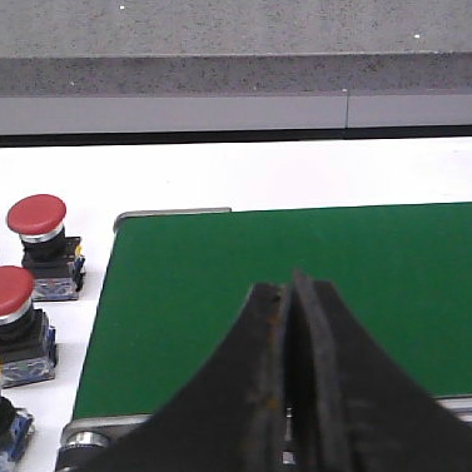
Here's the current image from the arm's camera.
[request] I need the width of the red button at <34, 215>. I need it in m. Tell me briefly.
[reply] Something like 0.036 m.
